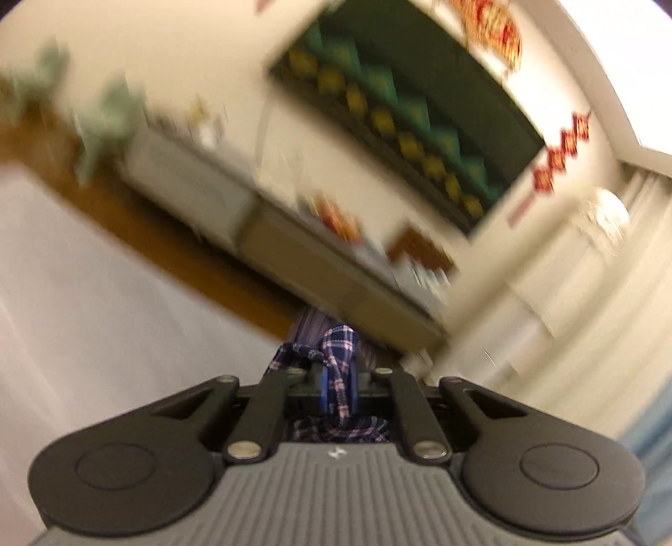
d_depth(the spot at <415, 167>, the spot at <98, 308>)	117 centimetres
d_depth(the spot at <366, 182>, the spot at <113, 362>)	131 centimetres
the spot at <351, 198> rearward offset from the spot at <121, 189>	40 centimetres
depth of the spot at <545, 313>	146 centimetres
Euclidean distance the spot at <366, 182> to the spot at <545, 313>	122 centimetres
